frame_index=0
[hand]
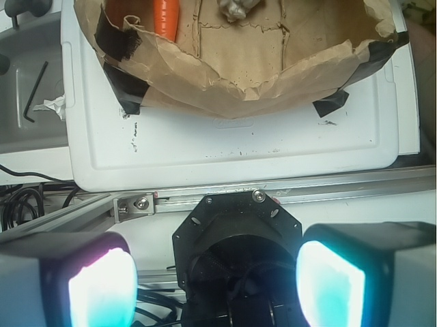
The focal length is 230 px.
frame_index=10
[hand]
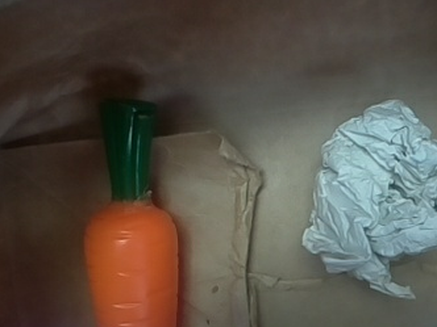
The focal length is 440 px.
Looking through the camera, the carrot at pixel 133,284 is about 14.6 cm away.
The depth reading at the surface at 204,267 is 16.9 cm.
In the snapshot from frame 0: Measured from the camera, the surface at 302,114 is 27.1 cm away.
